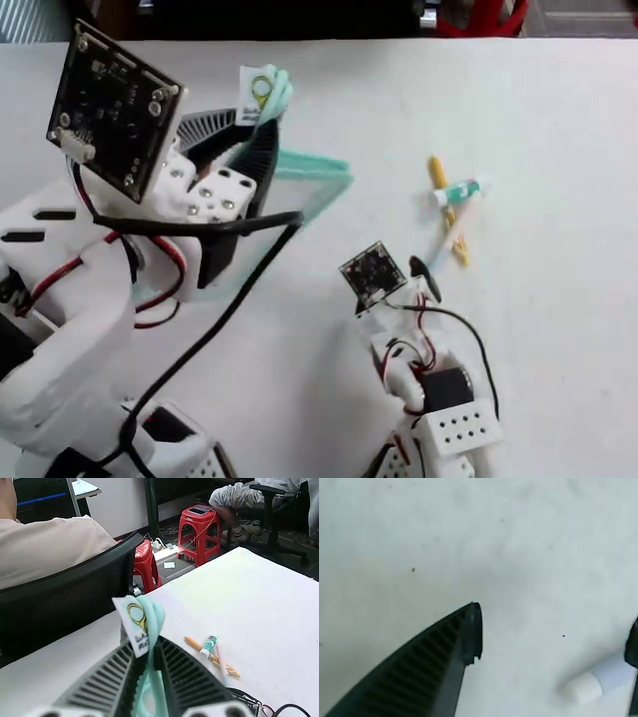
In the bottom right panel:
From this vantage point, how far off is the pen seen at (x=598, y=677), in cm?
I'd say 17.0 centimeters.

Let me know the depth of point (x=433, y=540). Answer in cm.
Approximately 18.1 centimeters.

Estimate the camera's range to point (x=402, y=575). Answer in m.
About 0.175 meters from the camera.

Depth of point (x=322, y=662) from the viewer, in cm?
The depth is 16.0 centimeters.

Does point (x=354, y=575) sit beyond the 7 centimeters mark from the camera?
yes

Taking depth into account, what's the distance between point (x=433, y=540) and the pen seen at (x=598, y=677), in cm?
I get 9.9 centimeters.

